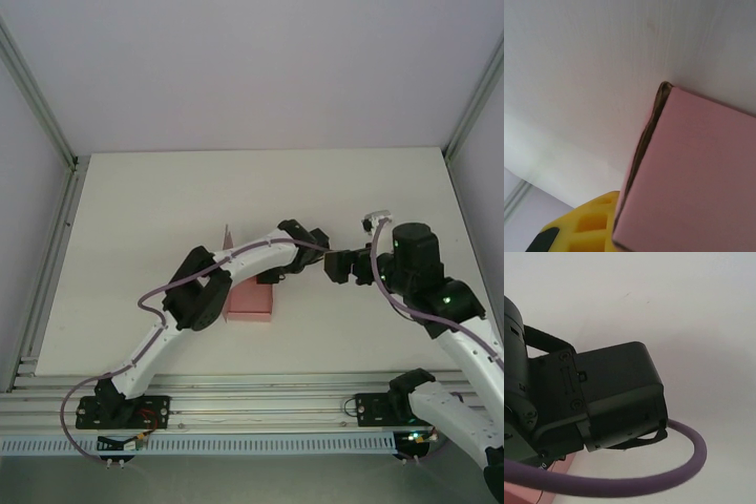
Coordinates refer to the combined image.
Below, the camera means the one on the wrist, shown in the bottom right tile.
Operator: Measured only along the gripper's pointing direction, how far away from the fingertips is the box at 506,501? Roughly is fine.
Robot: 8 in
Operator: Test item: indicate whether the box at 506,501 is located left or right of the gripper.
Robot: left
